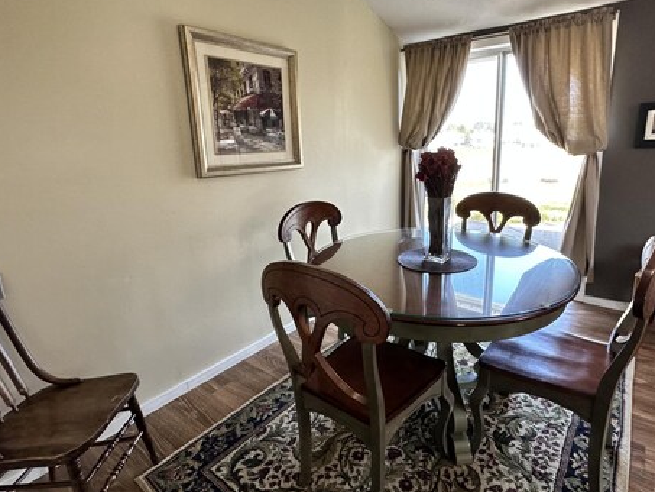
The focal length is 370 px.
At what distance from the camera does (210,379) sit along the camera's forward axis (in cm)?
233

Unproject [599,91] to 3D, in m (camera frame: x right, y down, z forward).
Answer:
(2.02, -1.14, 2.51)

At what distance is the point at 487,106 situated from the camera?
3238 millimetres

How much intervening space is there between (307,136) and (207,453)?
1.96 m

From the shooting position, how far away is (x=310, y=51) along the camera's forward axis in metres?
2.55

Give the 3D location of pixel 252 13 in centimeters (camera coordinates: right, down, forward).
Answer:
(-43, -136, 218)

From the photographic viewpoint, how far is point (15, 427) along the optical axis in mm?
1409

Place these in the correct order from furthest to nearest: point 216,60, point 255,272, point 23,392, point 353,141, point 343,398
point 353,141, point 255,272, point 216,60, point 23,392, point 343,398

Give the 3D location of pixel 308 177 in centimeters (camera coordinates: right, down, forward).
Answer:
(-12, -51, 271)

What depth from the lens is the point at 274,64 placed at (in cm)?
230

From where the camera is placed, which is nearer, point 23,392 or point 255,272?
point 23,392

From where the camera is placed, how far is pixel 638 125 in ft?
8.11

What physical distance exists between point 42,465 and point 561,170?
11.7ft

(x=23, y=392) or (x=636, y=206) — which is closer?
(x=23, y=392)

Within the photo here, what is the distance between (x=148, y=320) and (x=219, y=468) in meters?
0.80

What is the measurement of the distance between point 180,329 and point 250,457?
0.81 m

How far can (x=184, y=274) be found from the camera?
213 cm

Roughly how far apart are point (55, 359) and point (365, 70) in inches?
111

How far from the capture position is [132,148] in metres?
1.81

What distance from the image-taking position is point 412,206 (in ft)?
12.3

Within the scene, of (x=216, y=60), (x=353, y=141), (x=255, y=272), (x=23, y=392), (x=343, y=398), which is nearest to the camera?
(x=343, y=398)

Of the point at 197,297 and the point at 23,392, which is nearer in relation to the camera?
the point at 23,392

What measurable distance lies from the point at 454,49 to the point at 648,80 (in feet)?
4.88
